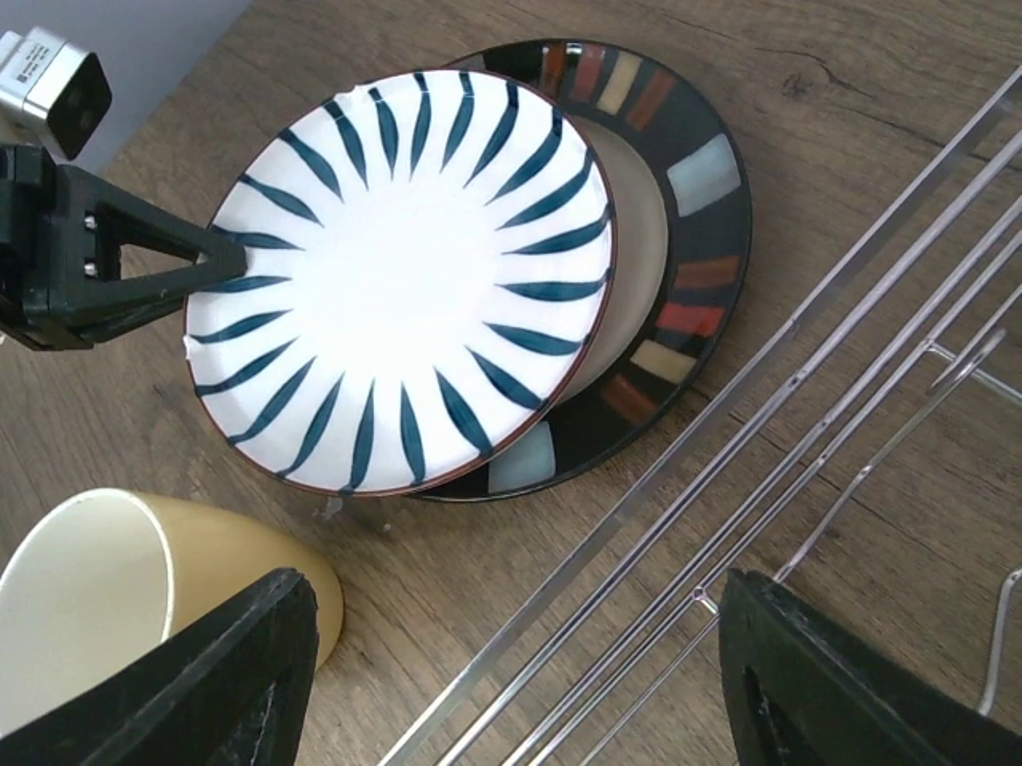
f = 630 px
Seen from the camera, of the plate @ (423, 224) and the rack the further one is the plate.
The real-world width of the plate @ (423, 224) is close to 198mm.
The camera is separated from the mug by 232mm.
